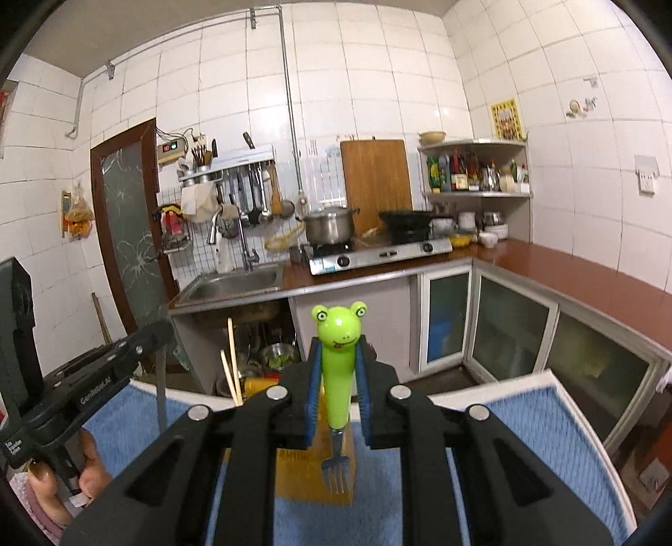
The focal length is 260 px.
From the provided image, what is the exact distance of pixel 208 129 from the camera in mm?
1283

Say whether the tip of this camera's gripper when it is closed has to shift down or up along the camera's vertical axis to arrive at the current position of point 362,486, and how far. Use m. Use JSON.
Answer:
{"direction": "down", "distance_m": 0.257}

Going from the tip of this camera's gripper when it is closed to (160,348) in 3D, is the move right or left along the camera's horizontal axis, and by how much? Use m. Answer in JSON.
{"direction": "left", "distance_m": 0.133}

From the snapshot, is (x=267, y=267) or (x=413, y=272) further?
(x=267, y=267)

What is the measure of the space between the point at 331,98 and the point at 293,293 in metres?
1.250

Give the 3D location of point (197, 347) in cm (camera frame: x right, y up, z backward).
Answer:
(-72.6, -37.0, -117.5)

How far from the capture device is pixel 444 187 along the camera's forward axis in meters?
1.518

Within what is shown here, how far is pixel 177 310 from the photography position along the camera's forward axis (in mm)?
989

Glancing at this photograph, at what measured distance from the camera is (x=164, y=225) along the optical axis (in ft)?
4.472

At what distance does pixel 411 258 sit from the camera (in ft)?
3.940

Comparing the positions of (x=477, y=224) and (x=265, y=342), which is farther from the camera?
(x=477, y=224)

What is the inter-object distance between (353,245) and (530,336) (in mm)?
940

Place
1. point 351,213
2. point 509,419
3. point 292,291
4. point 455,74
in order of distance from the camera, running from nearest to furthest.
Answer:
point 509,419, point 292,291, point 351,213, point 455,74

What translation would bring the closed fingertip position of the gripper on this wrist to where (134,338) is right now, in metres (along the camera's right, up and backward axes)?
(-0.141, -0.007, -0.006)

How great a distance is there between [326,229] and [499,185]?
1082 millimetres

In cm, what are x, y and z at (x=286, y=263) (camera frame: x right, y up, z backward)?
(-29.0, 7.5, -148.5)

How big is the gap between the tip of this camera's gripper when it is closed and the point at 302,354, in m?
1.090

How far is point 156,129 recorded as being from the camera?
1.197 metres

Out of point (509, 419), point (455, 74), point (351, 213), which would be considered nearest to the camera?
point (509, 419)

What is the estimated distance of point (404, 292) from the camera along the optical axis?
122.6 cm

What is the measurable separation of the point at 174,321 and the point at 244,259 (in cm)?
56.7

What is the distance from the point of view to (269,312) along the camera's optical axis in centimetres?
117.1

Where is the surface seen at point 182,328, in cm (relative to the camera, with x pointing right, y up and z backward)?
(-73.0, -24.9, -105.1)

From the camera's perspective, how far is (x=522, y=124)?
1.090 m

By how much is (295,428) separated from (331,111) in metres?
1.713

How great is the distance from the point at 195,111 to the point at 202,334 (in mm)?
1389
